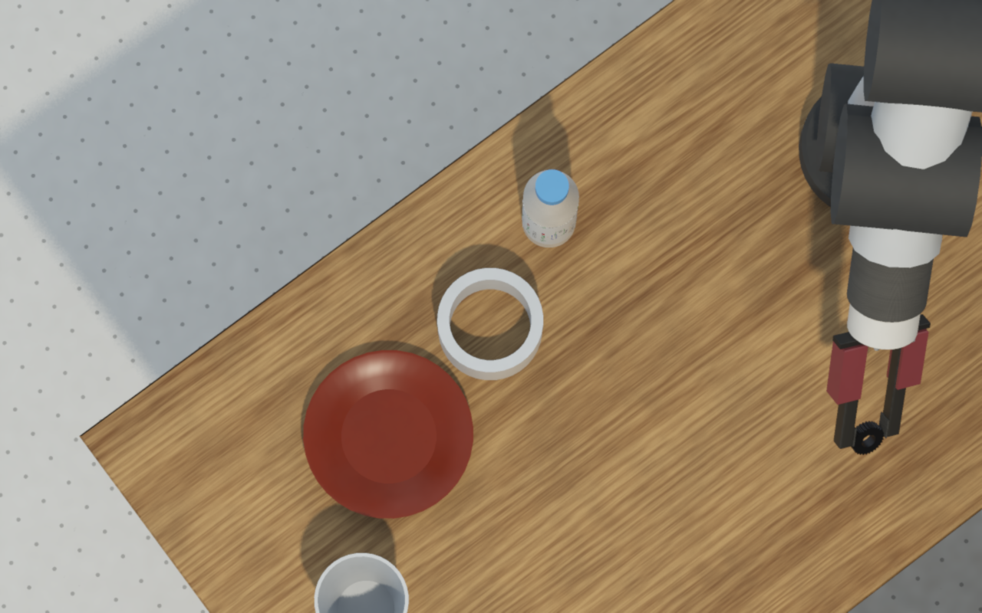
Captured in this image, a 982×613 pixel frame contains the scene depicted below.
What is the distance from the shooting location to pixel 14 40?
3.701 metres

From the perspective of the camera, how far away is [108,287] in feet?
11.958

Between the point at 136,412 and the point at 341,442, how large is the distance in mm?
193

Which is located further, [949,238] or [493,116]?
[493,116]

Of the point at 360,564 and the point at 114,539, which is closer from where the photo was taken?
the point at 360,564

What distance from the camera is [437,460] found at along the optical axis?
2797 millimetres

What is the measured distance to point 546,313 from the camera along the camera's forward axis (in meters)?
2.830

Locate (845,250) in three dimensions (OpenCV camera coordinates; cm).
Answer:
(33.4, -5.3, 284.1)

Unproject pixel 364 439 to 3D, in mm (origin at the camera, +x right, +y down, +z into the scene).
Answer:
(-117, 124, 2805)

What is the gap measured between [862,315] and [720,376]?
324 millimetres

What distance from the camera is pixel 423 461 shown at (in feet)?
9.189

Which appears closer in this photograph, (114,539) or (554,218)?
(554,218)

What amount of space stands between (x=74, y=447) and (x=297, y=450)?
2.836 ft

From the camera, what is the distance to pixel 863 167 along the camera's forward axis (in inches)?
94.56

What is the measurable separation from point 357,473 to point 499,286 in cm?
21.9

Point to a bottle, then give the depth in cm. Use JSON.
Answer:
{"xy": [550, 208], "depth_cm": 271.7}

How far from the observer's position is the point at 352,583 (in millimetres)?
2778

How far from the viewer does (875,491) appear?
280.0 cm
